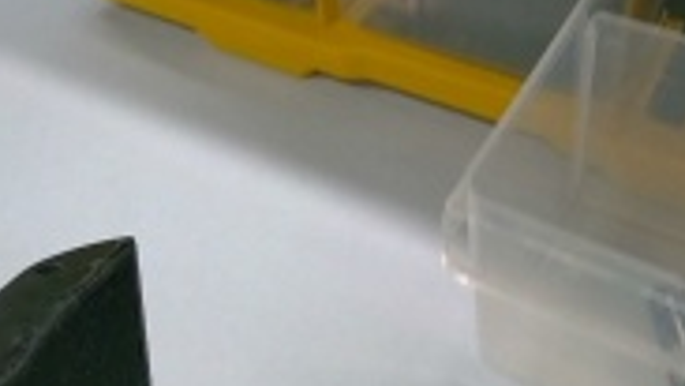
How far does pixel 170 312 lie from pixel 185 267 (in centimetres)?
1.9

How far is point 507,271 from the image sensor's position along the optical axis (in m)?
0.175

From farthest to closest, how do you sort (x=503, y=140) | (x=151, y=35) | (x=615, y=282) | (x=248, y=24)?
(x=151, y=35) > (x=248, y=24) > (x=503, y=140) > (x=615, y=282)

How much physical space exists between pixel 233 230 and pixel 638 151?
0.145 meters

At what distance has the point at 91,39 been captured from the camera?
1.281 feet

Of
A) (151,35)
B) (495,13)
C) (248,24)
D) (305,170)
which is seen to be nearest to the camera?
(495,13)

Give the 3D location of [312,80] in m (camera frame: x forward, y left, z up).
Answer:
(0.350, 0.012, 0.047)

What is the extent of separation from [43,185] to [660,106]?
0.233 metres

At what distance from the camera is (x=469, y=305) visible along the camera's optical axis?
0.863ft

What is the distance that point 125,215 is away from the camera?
31.1 cm

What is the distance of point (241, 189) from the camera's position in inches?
12.32

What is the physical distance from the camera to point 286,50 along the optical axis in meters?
0.343

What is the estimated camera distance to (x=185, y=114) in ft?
1.136

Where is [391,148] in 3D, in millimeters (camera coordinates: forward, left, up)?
(316, -19, 17)

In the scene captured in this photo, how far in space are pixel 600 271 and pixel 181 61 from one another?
0.836 ft

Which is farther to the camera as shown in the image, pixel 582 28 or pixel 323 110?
pixel 323 110

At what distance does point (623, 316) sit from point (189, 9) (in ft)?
0.840

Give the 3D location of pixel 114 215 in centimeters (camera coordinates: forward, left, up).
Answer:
(31.2, 8.4, -0.9)

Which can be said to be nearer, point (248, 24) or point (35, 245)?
point (35, 245)

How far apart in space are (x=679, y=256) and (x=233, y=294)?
0.149 m

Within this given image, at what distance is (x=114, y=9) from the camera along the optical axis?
0.406 meters

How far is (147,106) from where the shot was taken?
35.3 centimetres
